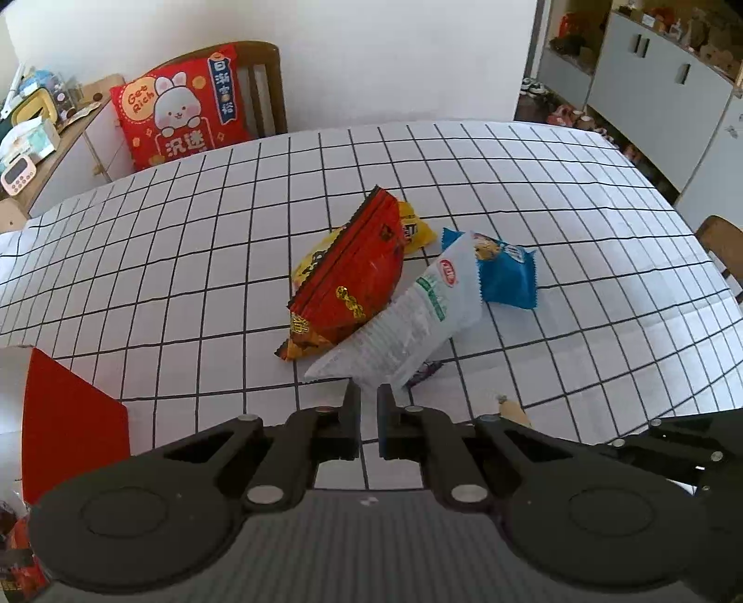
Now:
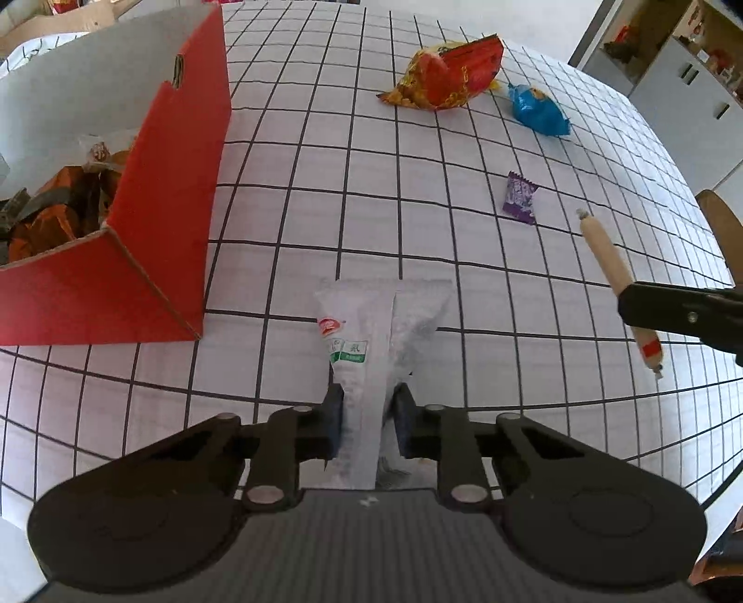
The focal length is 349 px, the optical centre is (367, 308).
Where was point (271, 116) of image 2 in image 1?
[163, 411]
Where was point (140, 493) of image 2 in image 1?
on the gripper
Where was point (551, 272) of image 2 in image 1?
hidden
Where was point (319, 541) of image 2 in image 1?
on the gripper
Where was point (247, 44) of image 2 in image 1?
[131, 266]
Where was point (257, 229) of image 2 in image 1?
hidden
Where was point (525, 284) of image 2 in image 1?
hidden
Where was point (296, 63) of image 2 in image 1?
[178, 298]
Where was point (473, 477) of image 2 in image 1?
on the gripper
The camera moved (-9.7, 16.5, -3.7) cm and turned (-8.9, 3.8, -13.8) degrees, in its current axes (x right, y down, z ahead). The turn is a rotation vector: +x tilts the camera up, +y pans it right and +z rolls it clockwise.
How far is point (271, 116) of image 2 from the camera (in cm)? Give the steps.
Same point in image 1: (163, 411)
Lens distortion: too large to triangulate
Depth by eye ≈ 25.2 cm
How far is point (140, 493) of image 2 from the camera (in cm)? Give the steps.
Same point in image 1: it moves with the camera, so can't triangulate
Depth by eye ≈ 5.1 cm
